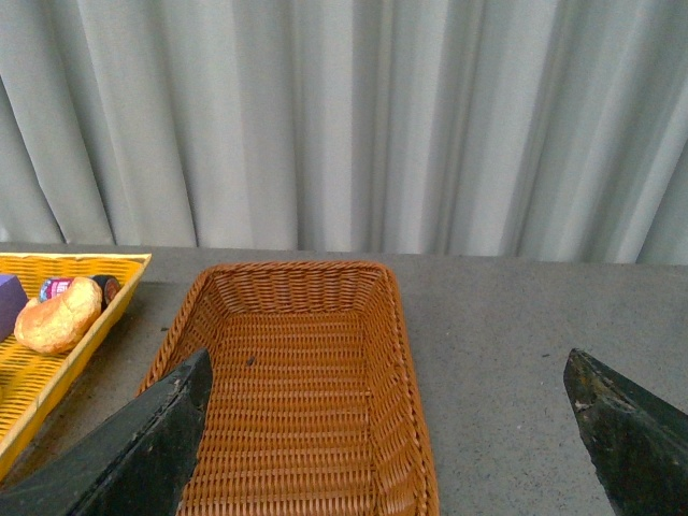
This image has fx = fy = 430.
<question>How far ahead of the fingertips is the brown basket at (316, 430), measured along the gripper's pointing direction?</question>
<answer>Roughly 19.0 centimeters ahead of the tips.</answer>
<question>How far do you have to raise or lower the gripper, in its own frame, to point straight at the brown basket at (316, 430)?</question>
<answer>It's 26.4 centimeters down.</answer>
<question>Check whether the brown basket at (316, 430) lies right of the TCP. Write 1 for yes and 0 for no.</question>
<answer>0</answer>
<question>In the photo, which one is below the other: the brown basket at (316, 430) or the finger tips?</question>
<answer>In the photo, the brown basket at (316, 430) is below the finger tips.</answer>
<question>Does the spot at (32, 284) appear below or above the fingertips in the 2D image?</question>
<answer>The spot at (32, 284) appears above the fingertips in the 2D image.</answer>
